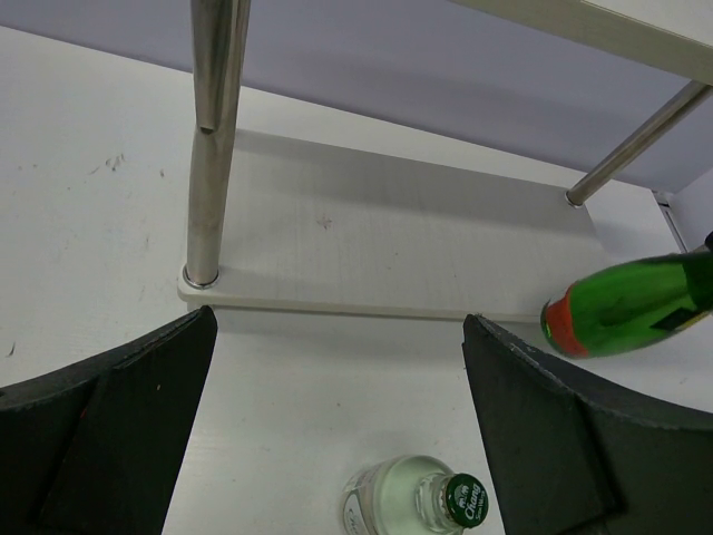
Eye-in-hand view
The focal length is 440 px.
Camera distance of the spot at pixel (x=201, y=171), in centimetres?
25.0 centimetres.
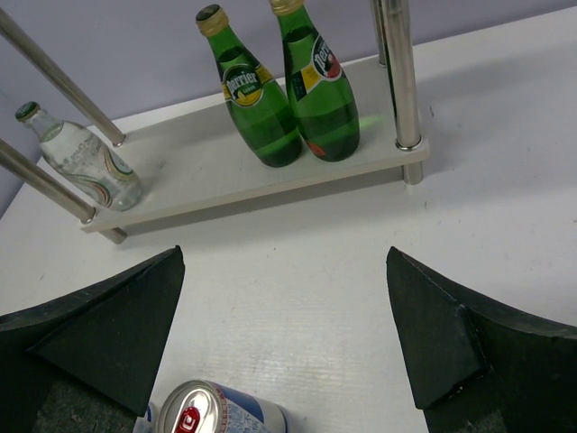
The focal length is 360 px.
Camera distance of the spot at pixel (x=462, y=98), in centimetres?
49.5 centimetres.
